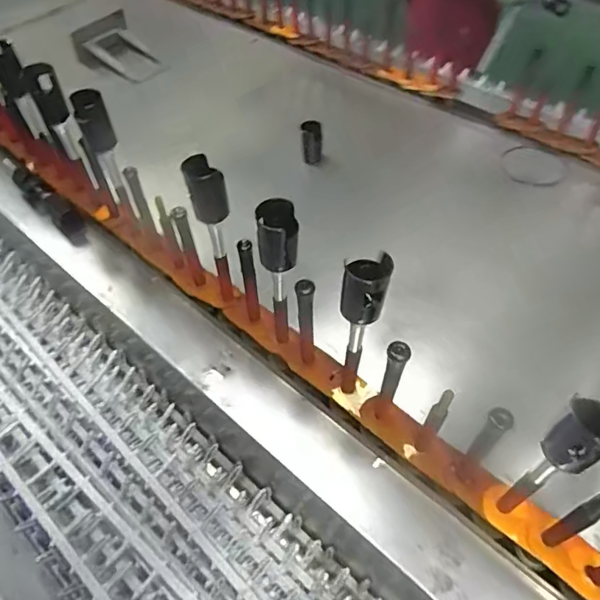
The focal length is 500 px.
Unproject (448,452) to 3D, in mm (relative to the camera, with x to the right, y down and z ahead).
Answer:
(165, 169, 561)

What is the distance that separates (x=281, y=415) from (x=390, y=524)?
7.32 inches

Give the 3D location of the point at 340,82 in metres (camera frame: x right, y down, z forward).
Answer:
(0.086, -0.468, 1.081)

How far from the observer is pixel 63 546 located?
637 mm

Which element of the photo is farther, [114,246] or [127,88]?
[127,88]

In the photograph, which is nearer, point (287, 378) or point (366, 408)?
point (366, 408)

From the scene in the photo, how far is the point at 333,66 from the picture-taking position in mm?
1100

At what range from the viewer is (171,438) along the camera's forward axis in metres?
0.71

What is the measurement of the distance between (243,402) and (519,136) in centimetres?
70.9

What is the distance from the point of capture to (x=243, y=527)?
0.65 m

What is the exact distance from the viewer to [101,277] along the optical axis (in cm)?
76.3

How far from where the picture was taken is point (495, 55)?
1517mm

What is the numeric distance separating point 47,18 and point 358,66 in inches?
32.19

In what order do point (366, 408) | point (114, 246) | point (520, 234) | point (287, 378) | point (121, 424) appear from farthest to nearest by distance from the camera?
point (520, 234), point (114, 246), point (121, 424), point (287, 378), point (366, 408)

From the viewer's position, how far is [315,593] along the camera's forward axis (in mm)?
591

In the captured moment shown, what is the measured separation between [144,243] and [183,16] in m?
0.72

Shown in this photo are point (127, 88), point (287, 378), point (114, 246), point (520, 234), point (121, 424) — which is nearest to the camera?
point (287, 378)

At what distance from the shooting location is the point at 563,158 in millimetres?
886

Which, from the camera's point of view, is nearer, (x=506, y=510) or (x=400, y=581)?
(x=506, y=510)

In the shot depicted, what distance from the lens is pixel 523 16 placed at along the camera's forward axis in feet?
4.73

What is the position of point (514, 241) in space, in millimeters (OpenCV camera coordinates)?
(400, -109, 937)

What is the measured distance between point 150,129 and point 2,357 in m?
0.57

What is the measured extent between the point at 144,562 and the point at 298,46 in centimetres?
107.3
